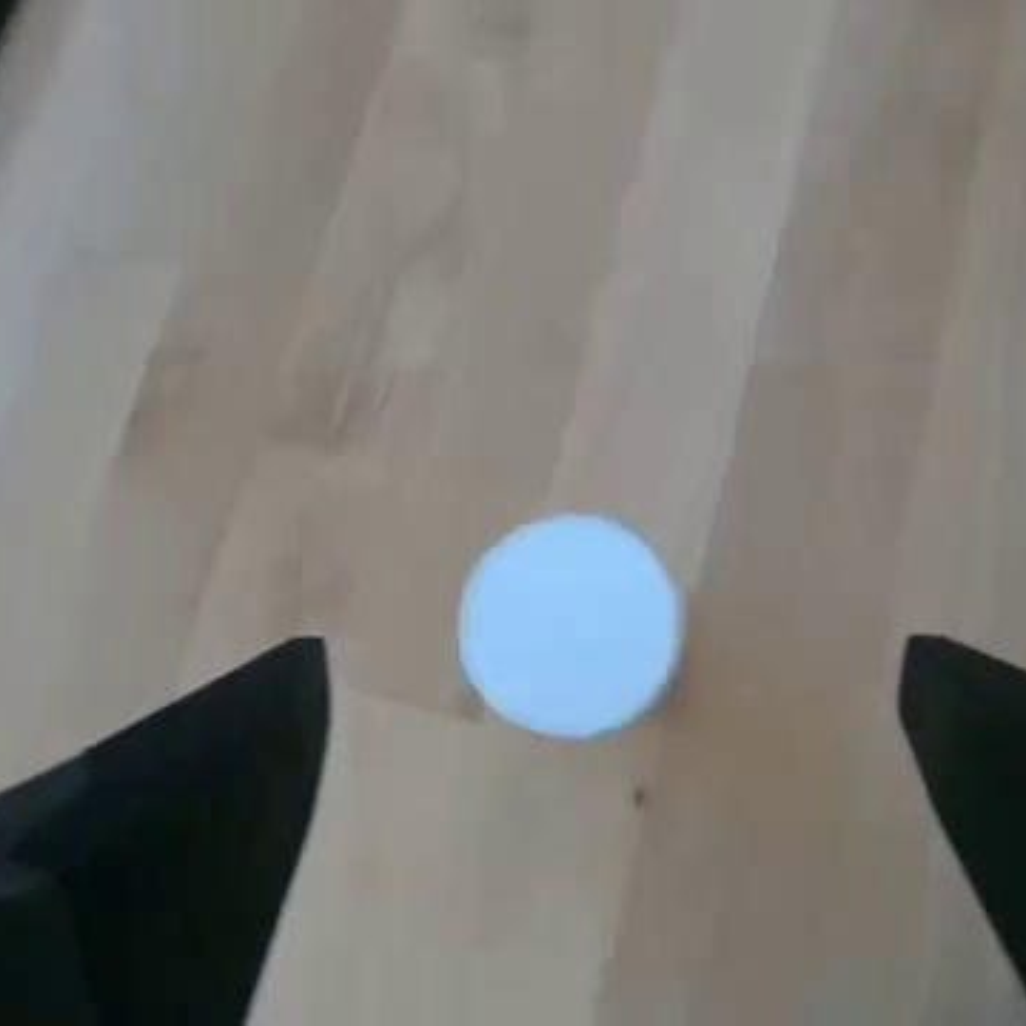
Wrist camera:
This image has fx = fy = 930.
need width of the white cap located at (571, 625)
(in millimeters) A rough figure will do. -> 44 mm
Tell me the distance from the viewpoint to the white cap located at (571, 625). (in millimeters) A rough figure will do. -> 182 mm
